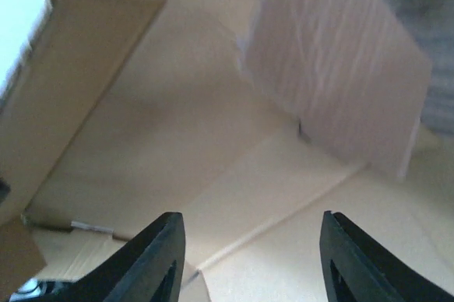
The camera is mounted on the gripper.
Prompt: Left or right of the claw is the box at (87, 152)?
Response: left

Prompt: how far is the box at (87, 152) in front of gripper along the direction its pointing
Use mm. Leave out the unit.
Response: 61

